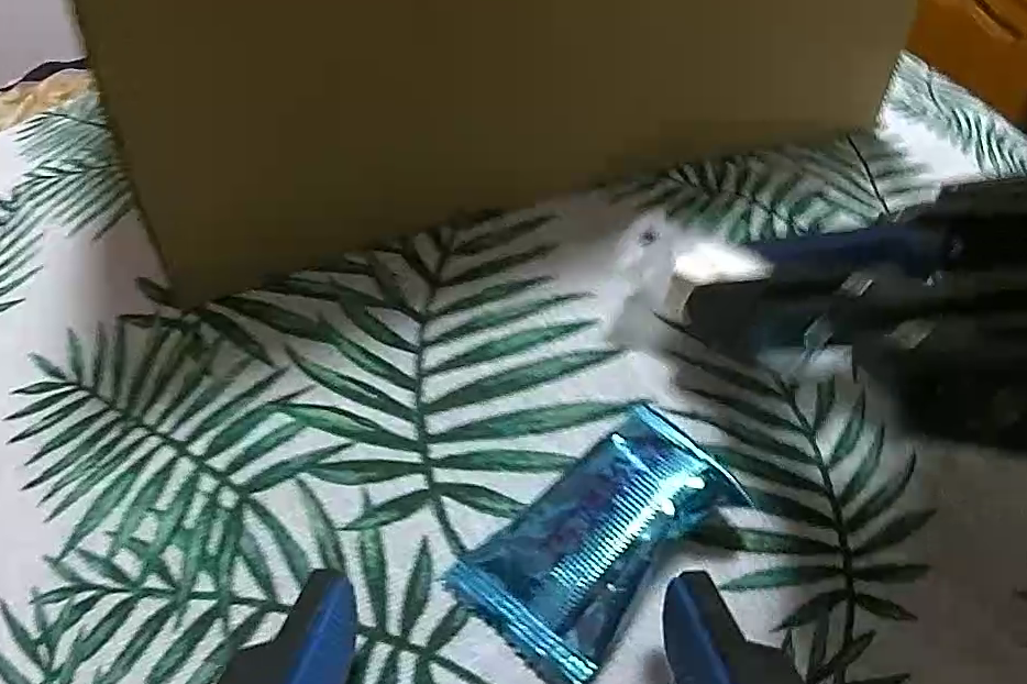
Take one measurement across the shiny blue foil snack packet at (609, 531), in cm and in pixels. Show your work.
Actual size ≈ 5.9 cm
Endpoints: (506, 641), (695, 442)
Size in the image = √((695 − 506)² + (641 − 442)²) = 274 px
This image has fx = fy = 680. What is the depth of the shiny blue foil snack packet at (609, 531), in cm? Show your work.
Distance from the camera = focal length × actual size ÷ size in the image = 680 × 5.9 ÷ 274 = 14.6 cm
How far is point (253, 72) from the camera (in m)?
0.137
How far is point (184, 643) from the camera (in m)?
0.127
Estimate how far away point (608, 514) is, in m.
0.136
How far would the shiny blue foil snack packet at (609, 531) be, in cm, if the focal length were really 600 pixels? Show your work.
Distance from the camera = focal length × actual size ÷ size in the image = 600 × 5.9 ÷ 274 = 12.9 cm
